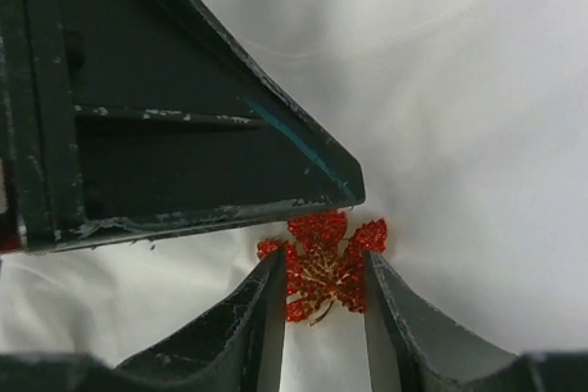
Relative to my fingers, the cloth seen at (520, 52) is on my right.
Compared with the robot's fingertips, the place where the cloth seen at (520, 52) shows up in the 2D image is higher.
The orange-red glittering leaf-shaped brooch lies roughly 19 mm from the fingertips.
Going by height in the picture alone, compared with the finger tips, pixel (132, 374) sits lower.
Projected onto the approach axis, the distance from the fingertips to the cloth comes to 54 mm.
